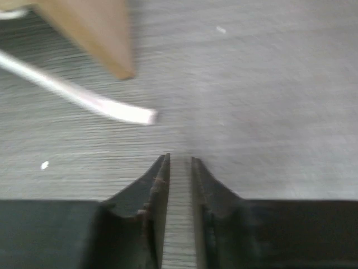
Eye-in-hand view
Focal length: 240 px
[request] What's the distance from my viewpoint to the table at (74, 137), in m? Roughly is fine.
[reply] Approx. 0.19 metres.
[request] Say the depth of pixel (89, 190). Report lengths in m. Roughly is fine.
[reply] Approx. 0.18 metres.
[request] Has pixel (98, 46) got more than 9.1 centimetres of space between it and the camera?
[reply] Yes.
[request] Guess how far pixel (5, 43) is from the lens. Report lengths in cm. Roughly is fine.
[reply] Approx. 22 centimetres.
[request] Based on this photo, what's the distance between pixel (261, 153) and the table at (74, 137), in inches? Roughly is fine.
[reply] Approx. 6 inches.
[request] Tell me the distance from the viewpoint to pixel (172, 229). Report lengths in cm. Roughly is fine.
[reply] Approx. 16 centimetres.
